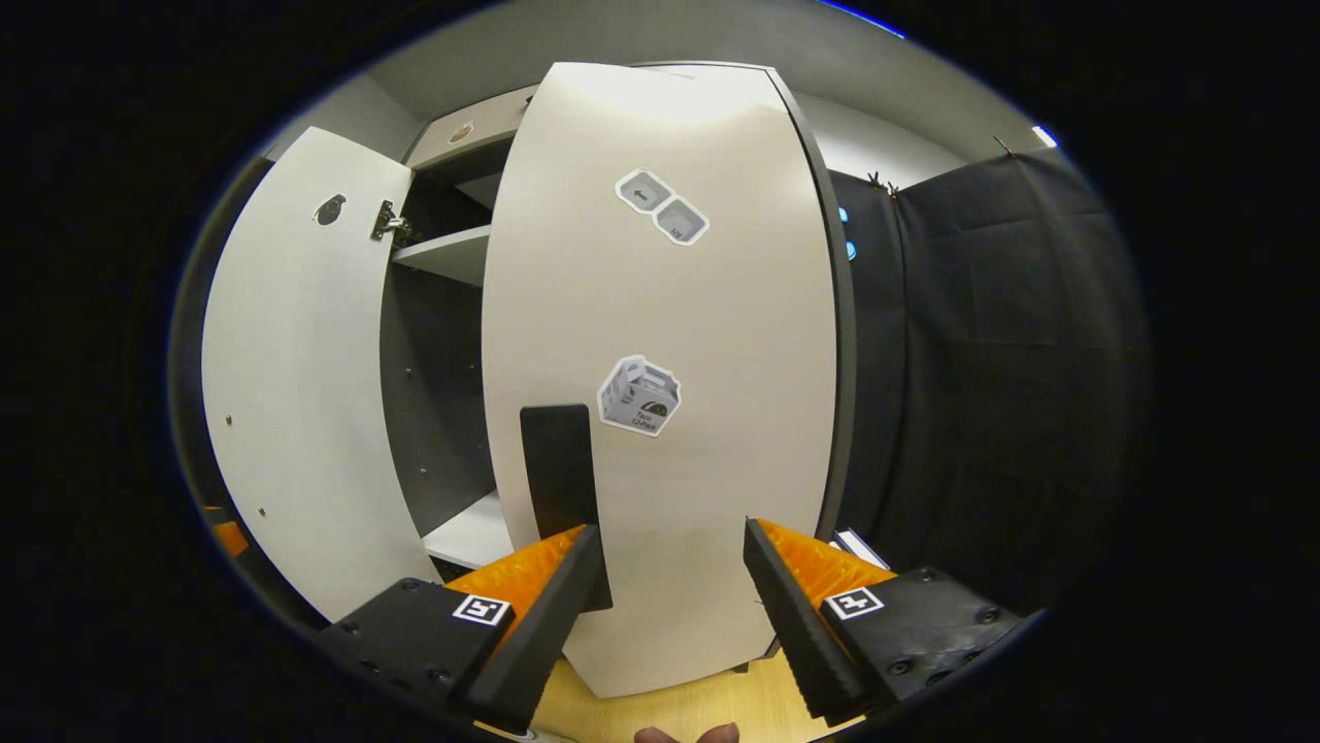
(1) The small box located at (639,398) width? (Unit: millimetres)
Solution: Approximately 58 millimetres
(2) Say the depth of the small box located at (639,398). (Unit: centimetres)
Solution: Approximately 24.9 centimetres
